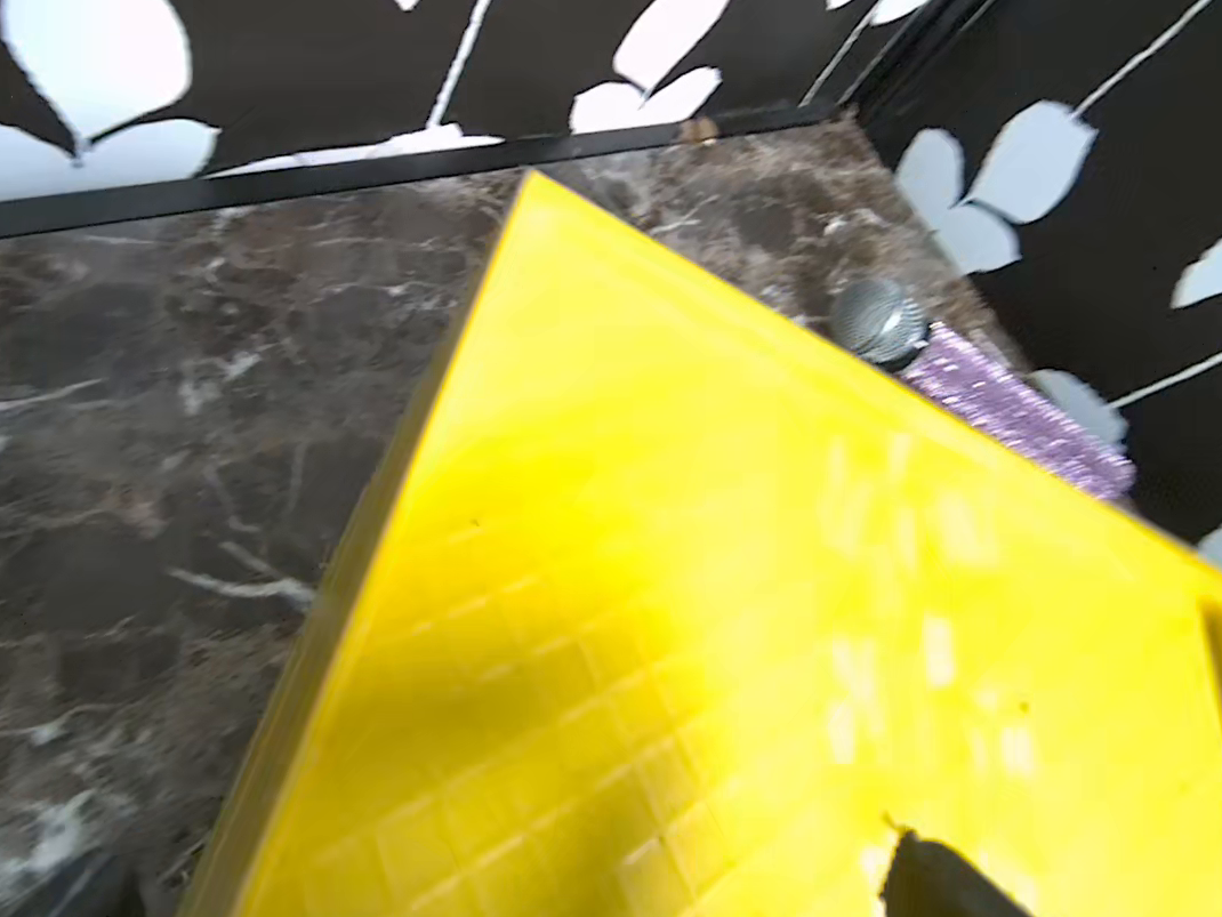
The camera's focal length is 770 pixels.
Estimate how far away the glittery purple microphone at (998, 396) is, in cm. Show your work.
Real size ≈ 25.2 cm
Opposite edges: (840, 295), (1131, 482)
Apparent size = √((1131 - 840)² + (482 - 295)²) = 346 px
Depth = focal length × real size / apparent size = 770 × 25.2 / 346 = 56.1 cm
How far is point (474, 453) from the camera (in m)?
0.140
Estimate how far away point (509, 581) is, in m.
0.133
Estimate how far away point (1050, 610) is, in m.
0.183
